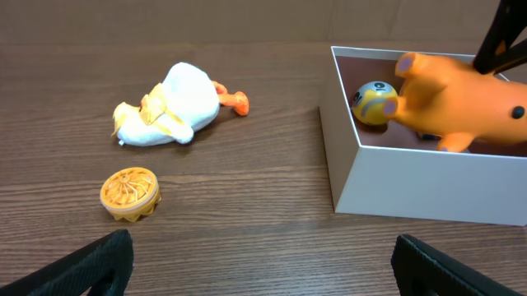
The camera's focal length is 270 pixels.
Query: To crop away whatever lies beyond the duck at (176, 110), on the side opposite the round toy at (375, 90), which edge of the image would you trim, left or right?
Result: left
Query: Which way should the wrist camera pan, right or left, to push the duck at (176, 110) out of the image soonest?
Result: right
Query: In the unaltered camera image, is the round toy at (375, 90) to the left or right of the gripper?
Result: right
